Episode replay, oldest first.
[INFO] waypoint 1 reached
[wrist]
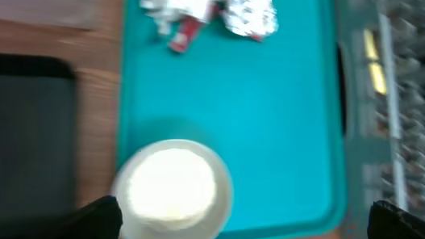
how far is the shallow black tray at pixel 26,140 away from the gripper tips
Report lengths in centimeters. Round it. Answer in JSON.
{"value_cm": 29}

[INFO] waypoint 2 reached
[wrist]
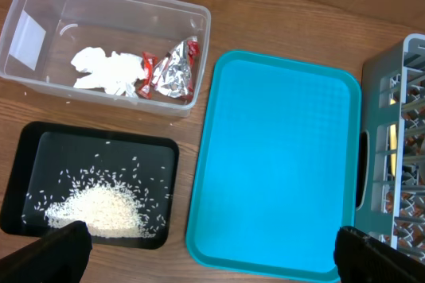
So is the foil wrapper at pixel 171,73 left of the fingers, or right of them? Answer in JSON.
{"value": "left"}

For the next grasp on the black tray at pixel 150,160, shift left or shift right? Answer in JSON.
{"value": "left"}

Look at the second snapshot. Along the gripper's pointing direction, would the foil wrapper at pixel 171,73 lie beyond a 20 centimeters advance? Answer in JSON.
{"value": true}

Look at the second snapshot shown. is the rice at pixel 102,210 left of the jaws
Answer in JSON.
{"value": true}

